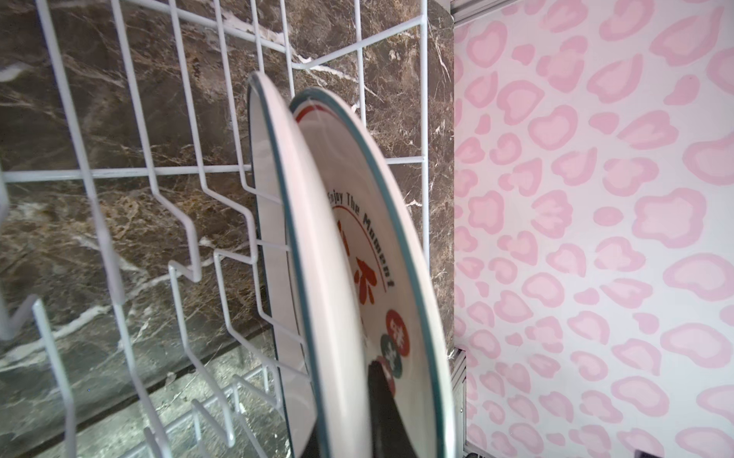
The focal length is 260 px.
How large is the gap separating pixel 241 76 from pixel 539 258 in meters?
0.60

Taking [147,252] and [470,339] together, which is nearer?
[147,252]

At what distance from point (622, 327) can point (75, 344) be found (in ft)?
2.41

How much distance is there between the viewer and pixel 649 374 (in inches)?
19.23

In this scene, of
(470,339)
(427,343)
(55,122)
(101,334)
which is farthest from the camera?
(470,339)

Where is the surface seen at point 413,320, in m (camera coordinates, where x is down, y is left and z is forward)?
(0.023, -0.012, 0.070)

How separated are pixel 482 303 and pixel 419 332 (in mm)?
657

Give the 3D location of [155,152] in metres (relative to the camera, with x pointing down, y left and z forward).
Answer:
(-0.045, 0.133, 0.157)

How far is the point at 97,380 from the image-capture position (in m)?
0.15

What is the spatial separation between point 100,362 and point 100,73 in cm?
15.4

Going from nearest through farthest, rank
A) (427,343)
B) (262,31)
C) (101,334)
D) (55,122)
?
(427,343) → (55,122) → (101,334) → (262,31)

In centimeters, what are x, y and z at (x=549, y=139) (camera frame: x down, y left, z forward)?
(-15.7, -33.8, 49.5)

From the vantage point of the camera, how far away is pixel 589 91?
1.469ft

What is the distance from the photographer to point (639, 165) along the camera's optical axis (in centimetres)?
43.4

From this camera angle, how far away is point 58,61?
0.408 feet

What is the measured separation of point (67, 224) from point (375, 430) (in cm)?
18.1

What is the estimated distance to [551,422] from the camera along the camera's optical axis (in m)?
0.61

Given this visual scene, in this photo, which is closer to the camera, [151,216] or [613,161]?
[151,216]

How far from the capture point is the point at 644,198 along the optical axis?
0.44m

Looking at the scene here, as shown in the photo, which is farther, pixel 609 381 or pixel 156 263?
pixel 609 381

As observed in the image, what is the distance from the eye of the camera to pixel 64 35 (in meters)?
0.12

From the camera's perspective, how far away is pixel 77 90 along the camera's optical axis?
5.12 inches

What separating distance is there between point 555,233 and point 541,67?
29.1 cm
